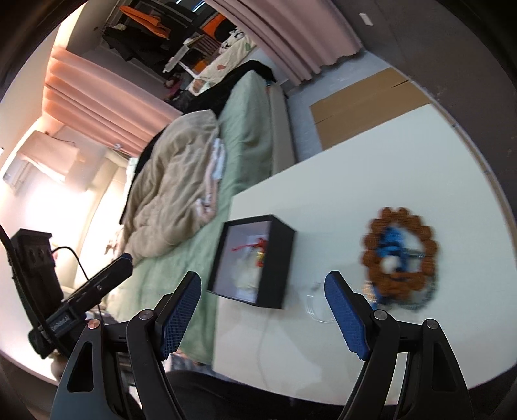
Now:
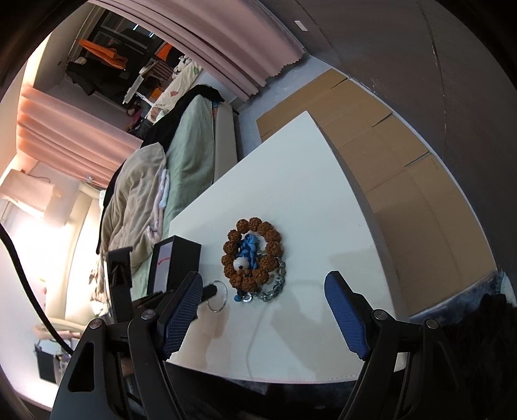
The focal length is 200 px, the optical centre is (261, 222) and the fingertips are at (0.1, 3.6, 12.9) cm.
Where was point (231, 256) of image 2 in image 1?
[373, 252]
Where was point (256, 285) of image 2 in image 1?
[406, 291]
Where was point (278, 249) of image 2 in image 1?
[433, 250]
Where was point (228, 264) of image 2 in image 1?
[372, 263]
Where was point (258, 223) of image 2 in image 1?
[408, 216]
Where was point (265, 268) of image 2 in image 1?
[424, 272]
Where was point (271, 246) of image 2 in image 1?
[427, 246]
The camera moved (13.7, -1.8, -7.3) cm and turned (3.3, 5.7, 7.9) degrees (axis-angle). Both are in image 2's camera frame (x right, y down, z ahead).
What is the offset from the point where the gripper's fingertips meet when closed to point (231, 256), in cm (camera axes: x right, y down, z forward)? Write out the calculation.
In image 1: (373, 252)
Lens distortion: too large to triangulate
Depth by eye ≈ 25.7 cm
Right of the camera = (x - centre x) * depth / focal length = (231 - 261) * 25.7 / 200 = -3.9 cm
Down from the camera = (y - centre y) * depth / focal length = (256 - 222) * 25.7 / 200 = 4.4 cm
Offset = (right, down, depth) - fingertips = (-3.9, 4.4, 25.7) - (0.1, 3.6, 12.9) = (-4.0, 0.8, 12.8) cm
Is that point where the fingertips would close? no
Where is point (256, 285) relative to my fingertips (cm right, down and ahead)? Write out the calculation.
In image 1: (406, 291)
Lens distortion: too large to triangulate
Depth by eye ≈ 22.0 cm
Right of the camera ≈ -0.6 cm
Down from the camera ≈ 7.2 cm
Offset = (right, down, depth) - fingertips = (-0.6, 7.2, 22.0) - (0.1, 3.6, 12.9) = (-0.7, 3.6, 9.1) cm
Is that point where the fingertips would close? no
